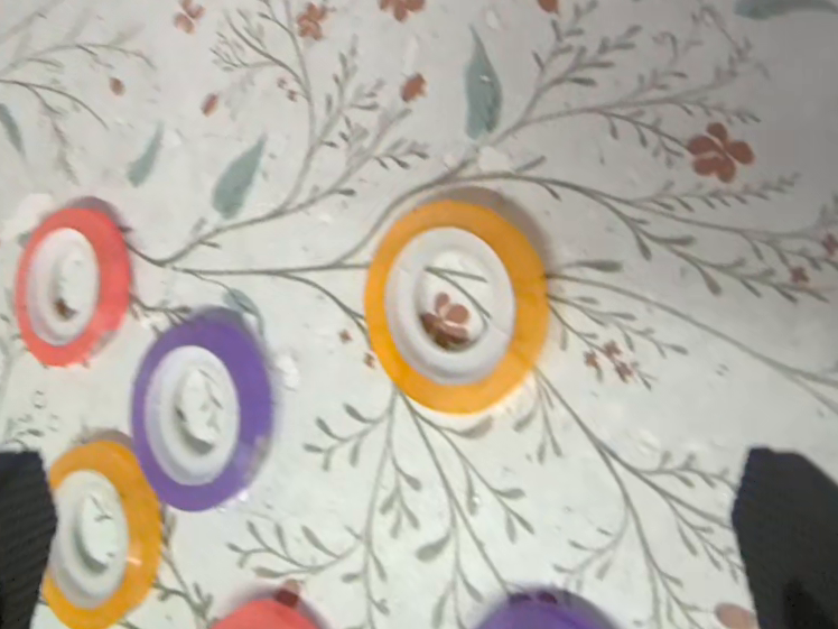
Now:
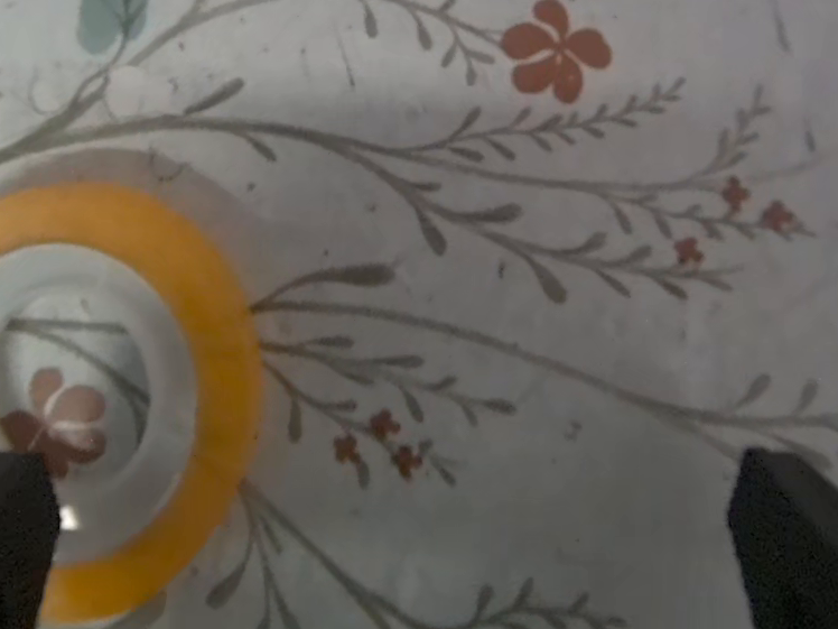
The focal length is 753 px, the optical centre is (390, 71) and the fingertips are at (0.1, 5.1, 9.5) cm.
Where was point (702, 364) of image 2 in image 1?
[806, 344]
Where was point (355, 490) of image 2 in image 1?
[594, 382]
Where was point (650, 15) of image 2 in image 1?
[778, 135]
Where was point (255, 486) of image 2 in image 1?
[541, 370]
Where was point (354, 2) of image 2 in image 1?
[605, 119]
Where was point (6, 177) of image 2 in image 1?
[429, 196]
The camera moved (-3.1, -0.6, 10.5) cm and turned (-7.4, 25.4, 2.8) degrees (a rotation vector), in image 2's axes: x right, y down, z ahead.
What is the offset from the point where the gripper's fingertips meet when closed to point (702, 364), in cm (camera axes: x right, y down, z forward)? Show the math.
In image 1: (806, 344)
Lens distortion: small
With the camera's turn undone = (806, 344) rotated by (7.4, -25.4, -2.8) degrees = (438, 201)
Parallax in x = 438 - 702 = -264 px
Pixels from centre = 438 - 390 = 48 px
Depth = (focal length * move right - pixels from centre * move ahead) / parallax = (753 * (-3.1) - 48 * 10.5) / (-264) = (-2334.3 - 504) / (-264) = -2838.3 / (-264) = 10.8 cm
Right of the camera ≈ 4.4 cm
Down from the camera ≈ 3.9 cm
Offset = (right, down, depth) - fingertips = (4.4, 3.9, 10.8) - (0.1, 5.1, 9.5) = (4.3, -1.2, 1.3) cm
Would closing now pinch that exact spot? no
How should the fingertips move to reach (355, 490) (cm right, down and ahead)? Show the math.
In image 1: (594, 382)
Lens distortion: small
With the camera's turn undone = (594, 382) rotated by (7.4, -25.4, -2.8) degrees = (264, 265)
Parallax in y = 265 - 490 = -225 px
Pixels from centre = 265 - 71 = 194 px
Depth = (focal length * move down - pixels from centre * move ahead) / parallax = (753 * (-0.6) - 194 * 10.5) / (-225) = (-451.8 - 2037) / (-225) = -2488.8 / (-225) = 11.1 cm
Right of the camera ≈ -0.5 cm
Down from the camera ≈ 5.8 cm
Offset = (right, down, depth) - fingertips = (-0.5, 5.8, 11.1) - (0.1, 5.1, 9.5) = (-0.6, 0.7, 1.6) cm
Would closing now pinch that exact spot? maybe
